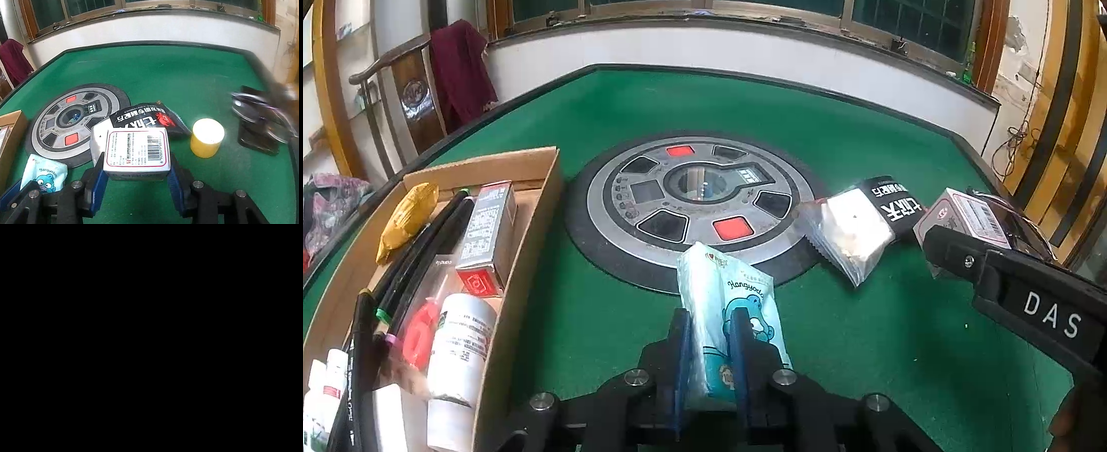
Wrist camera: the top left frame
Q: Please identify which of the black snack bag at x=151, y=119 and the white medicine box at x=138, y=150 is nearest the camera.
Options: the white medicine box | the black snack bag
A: the white medicine box
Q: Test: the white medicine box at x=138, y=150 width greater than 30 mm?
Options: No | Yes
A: Yes
